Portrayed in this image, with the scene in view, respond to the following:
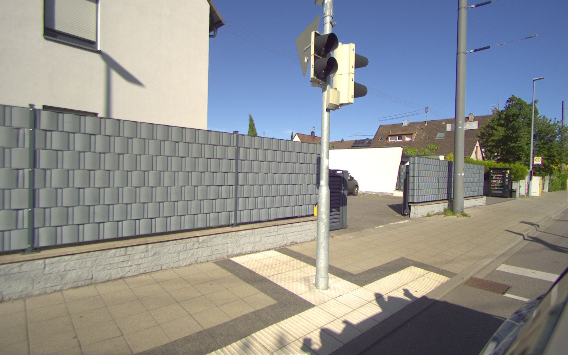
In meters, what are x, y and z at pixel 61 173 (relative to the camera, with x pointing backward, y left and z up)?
(-3.23, 2.40, 0.00)

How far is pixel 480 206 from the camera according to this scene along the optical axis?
41.6ft

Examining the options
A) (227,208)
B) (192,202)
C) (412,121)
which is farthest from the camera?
(412,121)

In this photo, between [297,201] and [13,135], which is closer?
[13,135]

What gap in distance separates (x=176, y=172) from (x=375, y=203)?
10.1m

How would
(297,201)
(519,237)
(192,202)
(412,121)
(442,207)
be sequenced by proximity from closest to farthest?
1. (192,202)
2. (297,201)
3. (519,237)
4. (442,207)
5. (412,121)

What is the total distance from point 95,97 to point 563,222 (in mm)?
15511

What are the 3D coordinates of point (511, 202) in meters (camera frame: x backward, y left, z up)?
(-15.65, -12.36, -1.47)

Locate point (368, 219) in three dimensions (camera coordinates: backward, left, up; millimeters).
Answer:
(-8513, -2562, -1275)

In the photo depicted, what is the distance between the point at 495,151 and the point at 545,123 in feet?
16.0

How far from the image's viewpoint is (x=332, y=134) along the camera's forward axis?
12.2 feet

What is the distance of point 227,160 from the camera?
462cm

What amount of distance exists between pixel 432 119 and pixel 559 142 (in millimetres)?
23554

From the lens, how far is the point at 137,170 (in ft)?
12.2

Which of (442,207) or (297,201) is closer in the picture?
(297,201)

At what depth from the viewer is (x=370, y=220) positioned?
8367mm

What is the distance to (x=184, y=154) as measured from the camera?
4129 millimetres

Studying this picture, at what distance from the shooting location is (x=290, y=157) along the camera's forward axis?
5526 millimetres

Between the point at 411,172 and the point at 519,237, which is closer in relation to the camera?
the point at 519,237

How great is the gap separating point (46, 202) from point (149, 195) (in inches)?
41.5

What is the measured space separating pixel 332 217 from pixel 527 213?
9.33 m

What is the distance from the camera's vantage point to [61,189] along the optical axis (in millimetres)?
3228

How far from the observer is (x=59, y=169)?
10.5 feet
